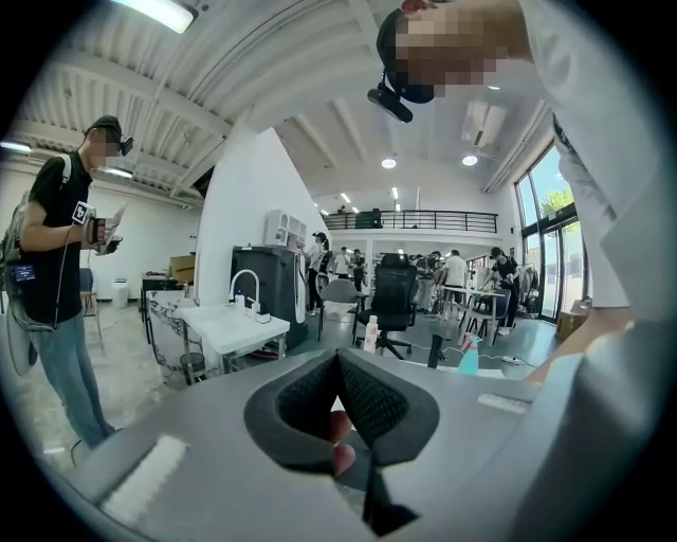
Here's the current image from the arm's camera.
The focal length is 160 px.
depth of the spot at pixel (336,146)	215.7 in
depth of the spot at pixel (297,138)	191.3 in
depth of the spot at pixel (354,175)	247.4 in
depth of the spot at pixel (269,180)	96.8 in
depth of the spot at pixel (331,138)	199.1 in
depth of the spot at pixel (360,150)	216.1 in
